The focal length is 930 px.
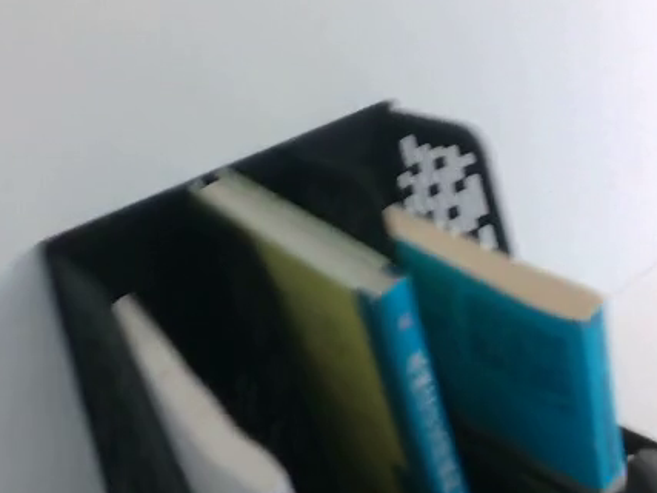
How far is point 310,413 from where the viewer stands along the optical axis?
54.6 centimetres

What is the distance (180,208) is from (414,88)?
0.630ft

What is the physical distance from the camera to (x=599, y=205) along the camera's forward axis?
0.80m

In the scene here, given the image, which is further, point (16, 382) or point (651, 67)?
point (651, 67)

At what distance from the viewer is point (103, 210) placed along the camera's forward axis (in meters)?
0.51

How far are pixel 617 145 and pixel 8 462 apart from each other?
0.54 meters

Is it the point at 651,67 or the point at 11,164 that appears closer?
the point at 11,164

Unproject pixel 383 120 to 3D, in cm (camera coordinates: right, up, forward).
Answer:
(3.6, 8.1, 60.0)

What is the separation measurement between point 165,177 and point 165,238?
3.5cm

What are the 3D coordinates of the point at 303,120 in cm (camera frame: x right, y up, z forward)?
(-1.5, 7.8, 58.0)

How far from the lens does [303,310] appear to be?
47.8 cm

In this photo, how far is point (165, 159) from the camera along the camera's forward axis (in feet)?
1.73

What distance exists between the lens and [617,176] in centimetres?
80.4

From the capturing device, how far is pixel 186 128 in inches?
20.86

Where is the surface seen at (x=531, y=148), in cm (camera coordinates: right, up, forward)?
(15.7, 7.6, 72.3)

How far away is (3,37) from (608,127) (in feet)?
1.65

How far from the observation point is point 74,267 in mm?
480

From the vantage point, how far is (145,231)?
51.7 centimetres

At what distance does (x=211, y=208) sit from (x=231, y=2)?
0.378ft

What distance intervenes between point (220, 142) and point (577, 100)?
0.33 metres
